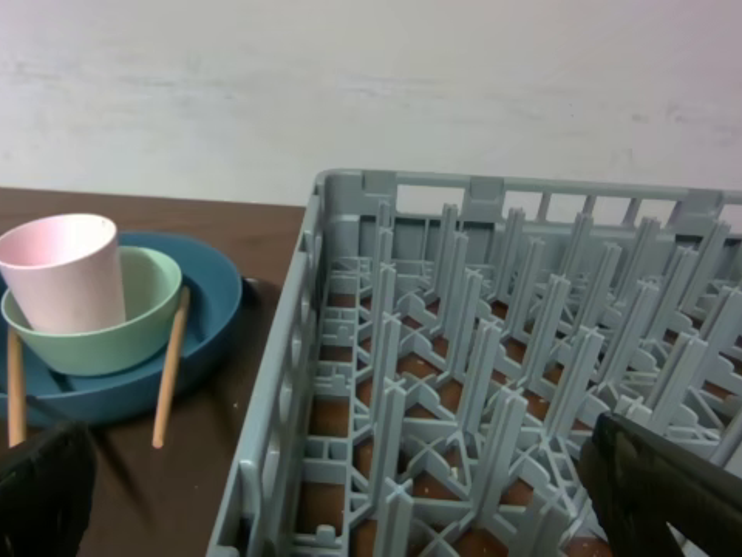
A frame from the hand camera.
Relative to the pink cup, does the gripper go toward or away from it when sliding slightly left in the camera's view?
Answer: toward
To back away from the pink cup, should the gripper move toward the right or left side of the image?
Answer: right
